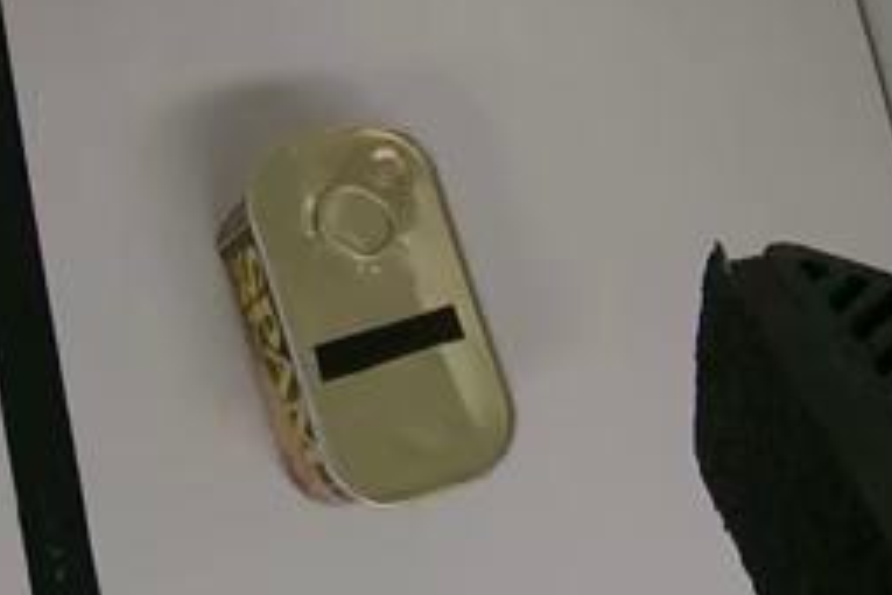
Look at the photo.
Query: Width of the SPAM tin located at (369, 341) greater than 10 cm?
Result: nope
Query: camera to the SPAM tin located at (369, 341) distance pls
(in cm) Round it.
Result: 37 cm
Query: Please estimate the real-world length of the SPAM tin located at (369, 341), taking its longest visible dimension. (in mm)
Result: 98 mm
